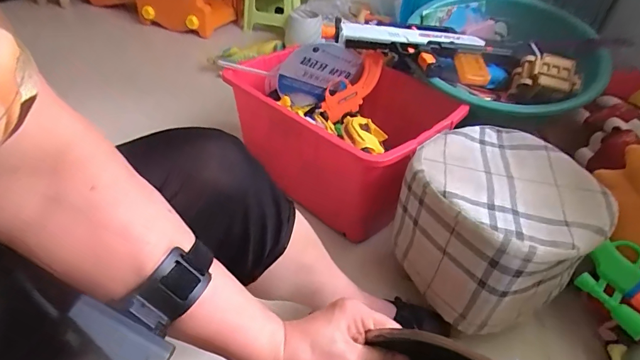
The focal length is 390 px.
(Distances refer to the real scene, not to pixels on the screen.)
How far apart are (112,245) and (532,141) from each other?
64.9 cm

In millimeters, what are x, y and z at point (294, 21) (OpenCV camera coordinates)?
(-94, -587, 1443)

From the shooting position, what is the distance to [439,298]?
2.087 feet

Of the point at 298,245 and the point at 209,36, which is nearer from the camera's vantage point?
the point at 298,245

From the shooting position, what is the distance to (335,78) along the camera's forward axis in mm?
940

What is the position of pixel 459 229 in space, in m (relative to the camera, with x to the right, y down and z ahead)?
(0.198, 0.070, 0.553)

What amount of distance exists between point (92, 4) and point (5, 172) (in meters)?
2.265

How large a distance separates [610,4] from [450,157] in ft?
5.534

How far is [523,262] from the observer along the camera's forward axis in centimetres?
50.3

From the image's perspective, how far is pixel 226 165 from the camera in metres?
0.386

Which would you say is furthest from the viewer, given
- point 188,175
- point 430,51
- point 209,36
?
point 209,36

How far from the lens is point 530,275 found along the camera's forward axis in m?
0.526

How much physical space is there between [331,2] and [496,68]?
2.933ft

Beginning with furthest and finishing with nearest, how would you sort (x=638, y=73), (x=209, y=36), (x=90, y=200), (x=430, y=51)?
(x=209, y=36)
(x=638, y=73)
(x=430, y=51)
(x=90, y=200)

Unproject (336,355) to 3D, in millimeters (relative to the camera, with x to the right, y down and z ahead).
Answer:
(13, 140, 312)

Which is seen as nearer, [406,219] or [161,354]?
[161,354]

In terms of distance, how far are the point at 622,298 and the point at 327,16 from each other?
135.2 cm

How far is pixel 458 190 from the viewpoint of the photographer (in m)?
0.571

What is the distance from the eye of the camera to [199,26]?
5.383 feet

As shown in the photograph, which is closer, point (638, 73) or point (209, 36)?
point (638, 73)

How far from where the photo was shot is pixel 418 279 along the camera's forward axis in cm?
68.6

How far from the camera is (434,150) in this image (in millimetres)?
646

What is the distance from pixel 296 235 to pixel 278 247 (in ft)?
0.123
